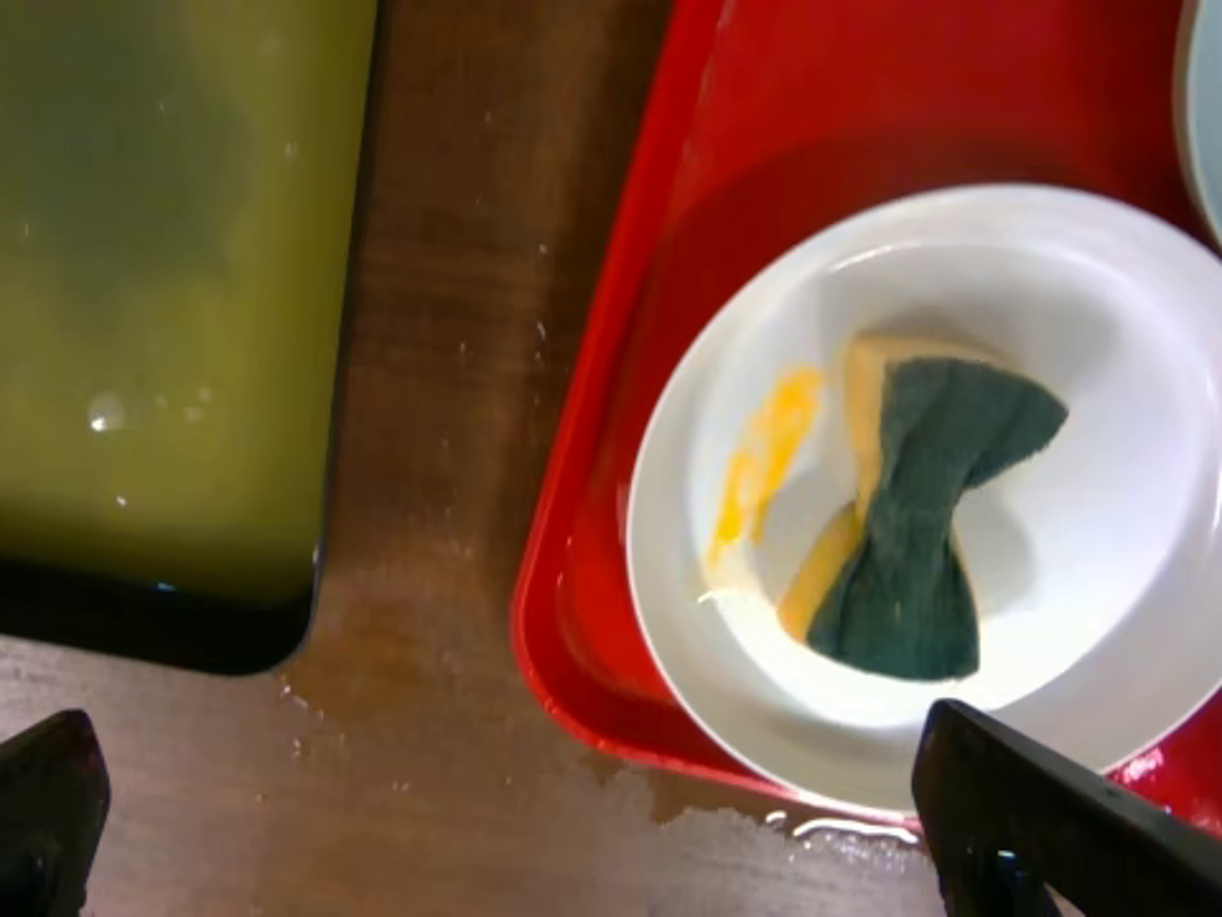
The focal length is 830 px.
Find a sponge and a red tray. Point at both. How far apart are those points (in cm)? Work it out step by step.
Sponge: at (953, 419), depth ≈ 21.3 cm
Red tray: at (833, 103), depth ≈ 22.9 cm
Gap across the image ≈ 9.2 cm
Depth gap = 22.9 − 21.3 = 1.6 cm
Total distance = √(gap across the image² + depth gap²) = √(9.2² + 1.6²) = 9.3 cm
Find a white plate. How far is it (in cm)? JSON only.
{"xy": [1134, 533], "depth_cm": 25.1}
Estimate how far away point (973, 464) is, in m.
0.217
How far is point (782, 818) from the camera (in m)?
0.285
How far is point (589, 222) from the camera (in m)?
0.241
